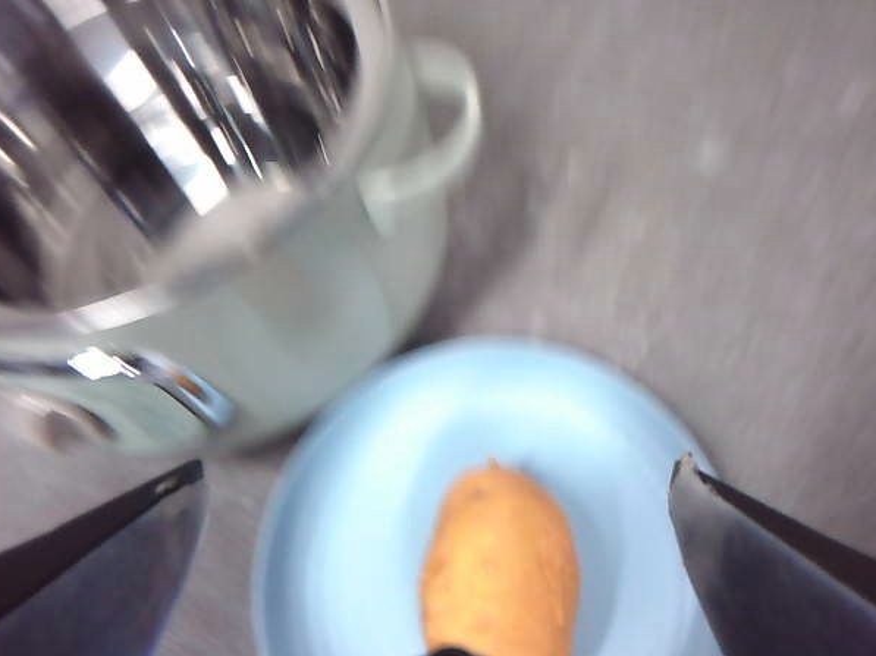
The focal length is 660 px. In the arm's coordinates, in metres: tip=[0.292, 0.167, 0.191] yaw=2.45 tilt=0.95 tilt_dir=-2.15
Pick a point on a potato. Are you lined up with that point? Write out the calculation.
Potato: pixel (499, 587)
Going straight down, the gripper lands at: (485, 607)
Error right in the image ≈ 0.005 m
Error up in the image ≈ 0.007 m
Image right, in the arm's axes = (cos(yaw), sin(yaw)) = (cos(2.45), sin(2.45)) = (-0.770, 0.638)
Image up, in the arm's axes = (-sin(yaw), cos(yaw)) = (-0.638, -0.770)
Move = error right × image right + error up × image up = 0.005 × (-0.770, 0.638) + 0.007 × (-0.638, -0.770) = (-0.008, -0.002) m
Target = tip + move = (0.292, 0.167) + (-0.008, -0.002) = (0.284, 0.165) m
Distance to move = √((-0.008)² + (-0.002)²) = 0.008 m
Lined up (within 0.02 m)? 0.008 < 0.02, so yes
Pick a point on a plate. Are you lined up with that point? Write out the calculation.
Plate: pixel (352, 507)
Going straight down, the gripper lands at: (485, 607)
Error right in the image ≈ -0.066 m
Error up in the image ≈ 0.057 m
Image right, in the arm's axes = (cos(yaw), sin(yaw)) = (cos(2.45), sin(2.45)) = (-0.770, 0.638)
Image up, in the arm's axes = (-sin(yaw), cos(yaw)) = (-0.638, -0.770)
Move = error right × image right + error up × image up = -0.066 × (-0.770, 0.638) + 0.057 × (-0.638, -0.770) = (0.014, -0.086) m
Target = tip + move = (0.292, 0.167) + (0.014, -0.086) = (0.306, 0.081) m
Distance to move = √(0.014² + (-0.086)²) = 0.087 m
Lined up (within 0.02 m)? 0.087 ≥ 0.02, so no
